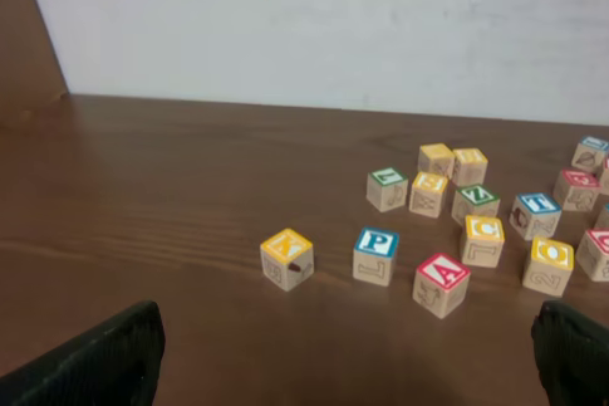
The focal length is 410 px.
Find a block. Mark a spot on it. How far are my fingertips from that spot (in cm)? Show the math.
Where the fingertips would meet: pixel (340, 324), depth ≈ 9.5 cm
Block: pixel (442, 283), depth ≈ 28.7 cm
Forward = object depth - fingertip depth = 28.7 - 9.5 = 19.2 cm
Right of the fingertips ≈ 7.0 cm
Down from the fingertips ≈ 3.9 cm
Total distance = sqrt(forward^2 + right^2 + down^2) = sqrt(19.2^2 + 7.0^2 + 3.9^2) = 20.8 cm
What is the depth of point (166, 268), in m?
0.34
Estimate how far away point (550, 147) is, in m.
0.53
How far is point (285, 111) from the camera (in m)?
0.62
